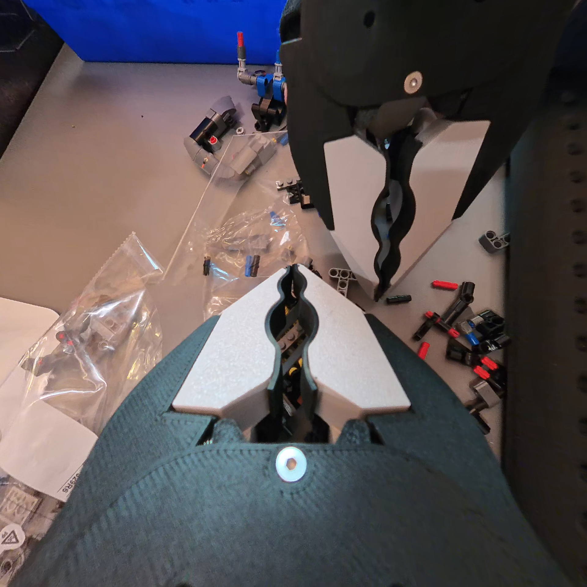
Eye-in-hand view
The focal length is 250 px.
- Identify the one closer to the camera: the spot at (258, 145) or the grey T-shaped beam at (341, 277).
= grey T-shaped beam at (341, 277)
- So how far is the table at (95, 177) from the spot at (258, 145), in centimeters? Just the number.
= 17.5
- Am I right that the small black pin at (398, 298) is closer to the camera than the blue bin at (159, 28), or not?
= Yes
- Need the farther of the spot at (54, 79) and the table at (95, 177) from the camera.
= spot at (54, 79)
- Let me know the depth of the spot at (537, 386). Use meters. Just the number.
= 0.139
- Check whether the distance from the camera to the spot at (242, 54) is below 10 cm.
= No
